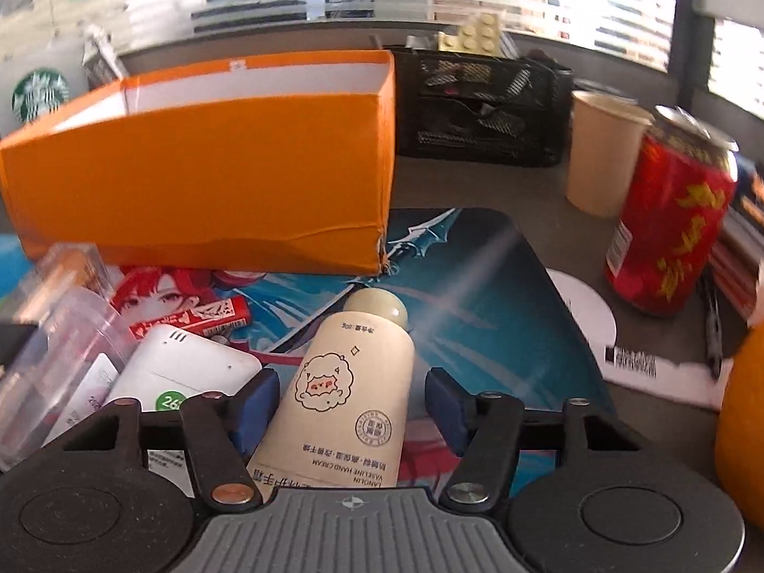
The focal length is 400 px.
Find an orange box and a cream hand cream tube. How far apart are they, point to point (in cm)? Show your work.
Orange box: at (204, 162), depth ≈ 18.7 cm
Cream hand cream tube: at (354, 382), depth ≈ 11.8 cm
Difference in the image plane ≈ 11.7 cm
Depth difference = 18.7 − 11.8 = 6.9 cm
Distance = √(difference in the image plane² + depth difference²) = √(11.7² + 6.9²) = 13.6 cm
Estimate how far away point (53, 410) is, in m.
0.10
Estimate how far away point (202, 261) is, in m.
0.23
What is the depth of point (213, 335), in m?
0.19
